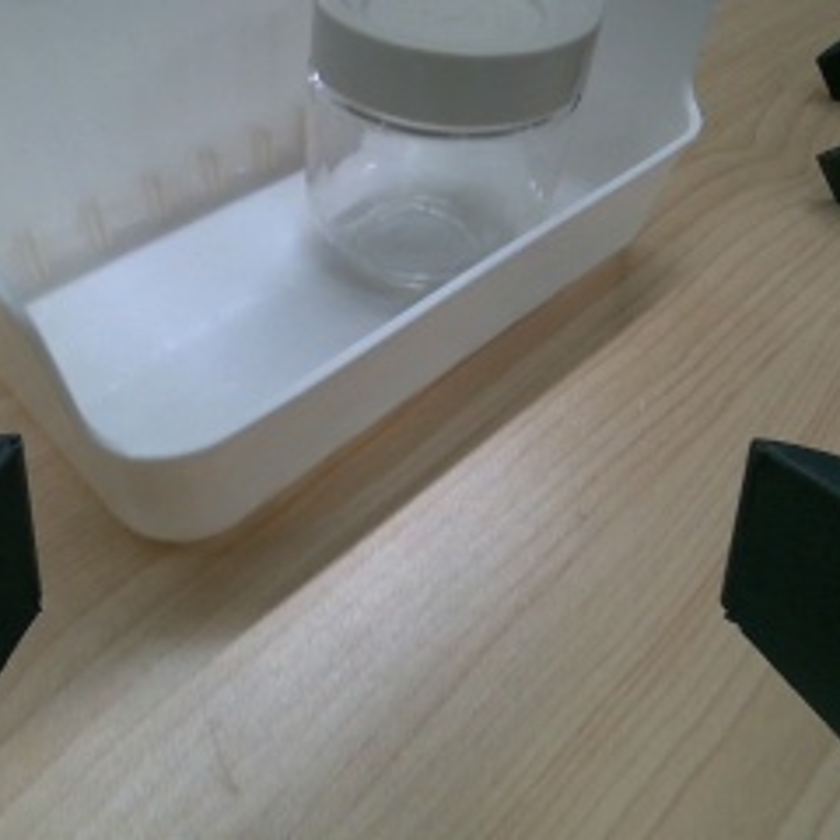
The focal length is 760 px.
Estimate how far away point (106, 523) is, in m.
0.20
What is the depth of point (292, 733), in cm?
17.1
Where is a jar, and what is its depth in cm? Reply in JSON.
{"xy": [446, 78], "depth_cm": 18.6}
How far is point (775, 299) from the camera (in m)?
0.26
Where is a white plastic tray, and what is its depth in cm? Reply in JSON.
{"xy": [71, 131], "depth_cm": 24.3}
